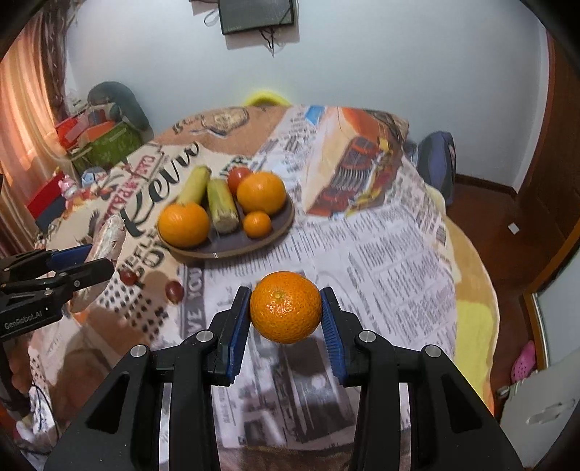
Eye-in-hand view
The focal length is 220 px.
- State whether the newspaper-print cloth near (369,234) lies to the right or left of the red tomato near (236,174) as seen in the image.
- right
- The newspaper-print cloth near (369,234) is the goal; which way does the orange near (285,301) move relative to the camera: farther or closer?
- farther
- Toward the dark round plate near (218,246): must the newspaper-print cloth near (369,234) shift left or right in the frame?
- left
- is the red tomato near (236,174) down or up from the orange near (285,301) in the frame
- up
